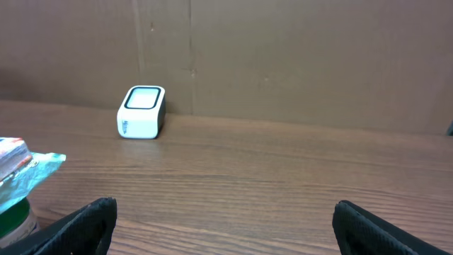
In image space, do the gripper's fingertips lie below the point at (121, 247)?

no

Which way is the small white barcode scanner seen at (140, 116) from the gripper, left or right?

left

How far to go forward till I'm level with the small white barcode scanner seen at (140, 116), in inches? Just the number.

15.1

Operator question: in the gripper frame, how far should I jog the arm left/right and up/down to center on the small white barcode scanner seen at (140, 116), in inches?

left 7.2, down 4.5

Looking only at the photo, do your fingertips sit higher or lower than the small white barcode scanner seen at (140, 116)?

lower

